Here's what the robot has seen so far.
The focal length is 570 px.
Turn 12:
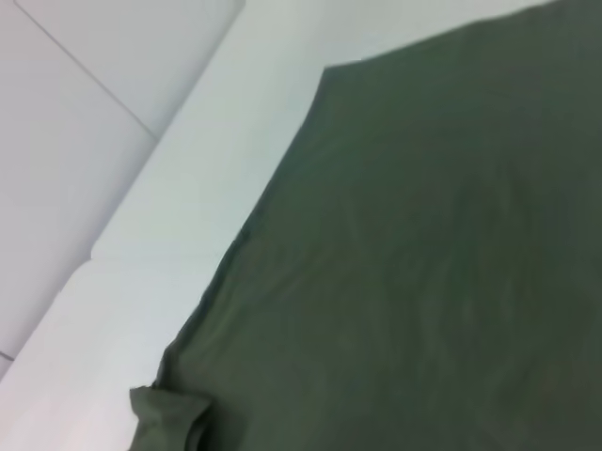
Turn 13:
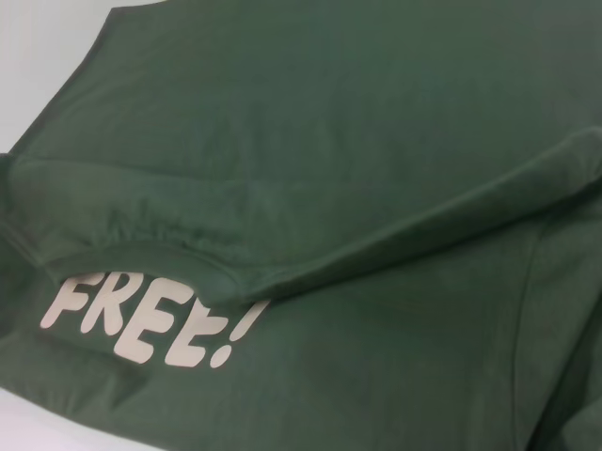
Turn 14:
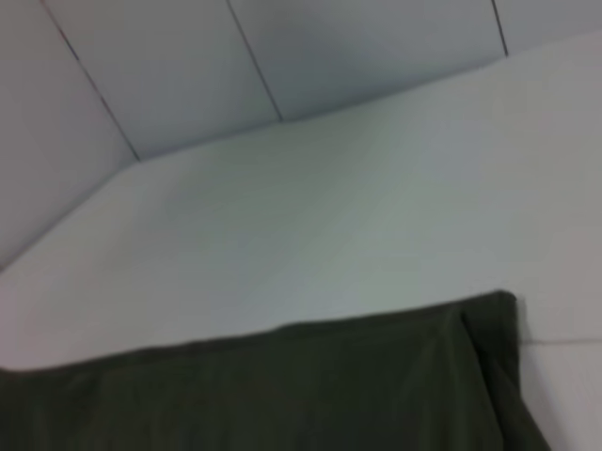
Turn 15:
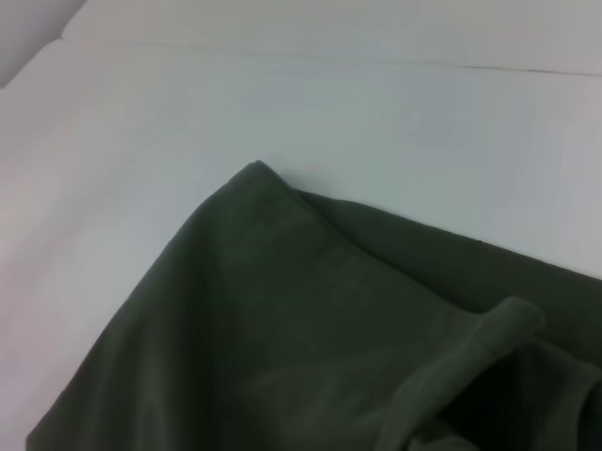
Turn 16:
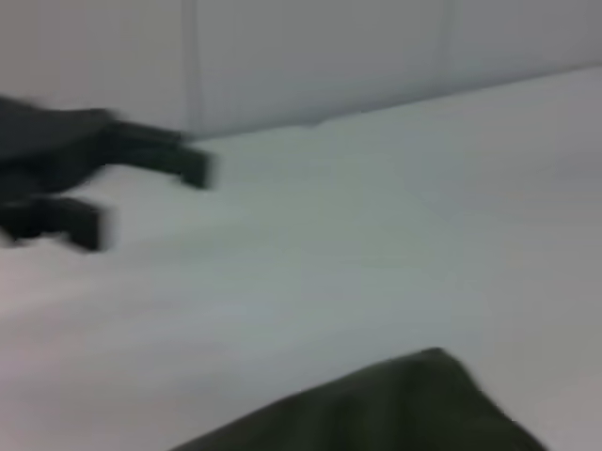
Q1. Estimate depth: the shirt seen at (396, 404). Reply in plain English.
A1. The shirt seen at (396, 404) sits about 360 mm away.

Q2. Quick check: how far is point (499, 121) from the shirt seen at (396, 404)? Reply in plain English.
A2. 532 mm

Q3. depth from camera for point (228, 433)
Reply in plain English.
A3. Roughly 342 mm.

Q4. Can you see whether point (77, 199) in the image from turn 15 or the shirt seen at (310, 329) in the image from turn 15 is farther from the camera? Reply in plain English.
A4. My answer is point (77, 199) in the image from turn 15.

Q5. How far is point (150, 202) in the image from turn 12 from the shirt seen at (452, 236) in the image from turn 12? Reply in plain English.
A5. Roughly 481 mm.

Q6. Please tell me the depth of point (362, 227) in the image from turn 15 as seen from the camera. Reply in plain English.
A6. Its depth is about 327 mm.

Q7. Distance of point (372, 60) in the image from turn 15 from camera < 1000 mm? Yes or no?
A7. yes

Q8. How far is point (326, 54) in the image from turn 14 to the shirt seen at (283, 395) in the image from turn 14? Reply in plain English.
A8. Best guess: 637 mm.

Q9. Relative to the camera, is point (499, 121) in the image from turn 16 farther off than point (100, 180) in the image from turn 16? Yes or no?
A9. yes

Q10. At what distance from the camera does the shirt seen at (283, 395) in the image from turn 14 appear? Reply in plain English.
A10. 411 mm from the camera.

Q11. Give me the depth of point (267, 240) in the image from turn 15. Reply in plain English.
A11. I'd say 343 mm.

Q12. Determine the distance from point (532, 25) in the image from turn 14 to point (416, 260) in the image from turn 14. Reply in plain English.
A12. ~476 mm

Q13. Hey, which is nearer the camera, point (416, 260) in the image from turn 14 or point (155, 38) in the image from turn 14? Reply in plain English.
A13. point (416, 260) in the image from turn 14

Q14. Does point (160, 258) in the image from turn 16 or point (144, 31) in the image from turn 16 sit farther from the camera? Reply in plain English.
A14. It would be point (144, 31) in the image from turn 16.

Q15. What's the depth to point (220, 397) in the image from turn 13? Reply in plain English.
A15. Close to 285 mm.

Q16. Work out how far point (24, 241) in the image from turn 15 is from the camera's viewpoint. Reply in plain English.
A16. 472 mm.

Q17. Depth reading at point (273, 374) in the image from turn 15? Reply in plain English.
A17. It's roughly 293 mm from the lens.

